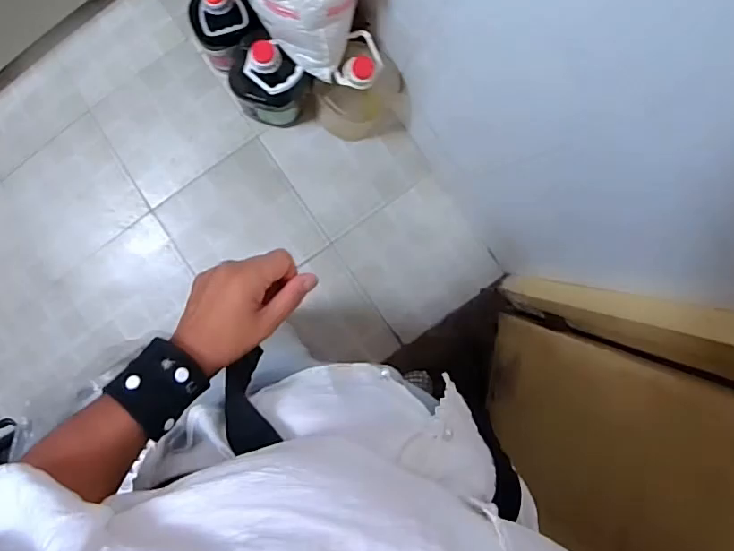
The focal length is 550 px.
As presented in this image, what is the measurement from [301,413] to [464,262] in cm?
102.4

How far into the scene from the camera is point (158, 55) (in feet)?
3.981

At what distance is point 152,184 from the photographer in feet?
4.065

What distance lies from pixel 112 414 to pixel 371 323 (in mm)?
1012

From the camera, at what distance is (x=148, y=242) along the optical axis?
1.252m

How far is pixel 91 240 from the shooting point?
1228 millimetres

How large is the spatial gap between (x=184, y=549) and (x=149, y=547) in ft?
0.046

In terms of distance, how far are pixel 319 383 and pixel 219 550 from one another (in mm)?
212

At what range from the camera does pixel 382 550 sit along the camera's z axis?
0.198 metres

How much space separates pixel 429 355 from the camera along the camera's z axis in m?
1.318

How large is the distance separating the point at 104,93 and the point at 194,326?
3.537ft

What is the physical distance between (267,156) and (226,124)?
0.436ft

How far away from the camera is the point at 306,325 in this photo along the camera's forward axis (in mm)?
1321

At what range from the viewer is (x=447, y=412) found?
1.230 feet

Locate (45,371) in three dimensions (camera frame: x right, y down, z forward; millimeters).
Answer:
(-815, 270, 1235)

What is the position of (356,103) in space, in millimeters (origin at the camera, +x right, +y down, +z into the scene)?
(-17, -332, 1032)

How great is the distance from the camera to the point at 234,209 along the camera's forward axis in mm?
1269

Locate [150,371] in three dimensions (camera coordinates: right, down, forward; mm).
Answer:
(-144, 68, 350)
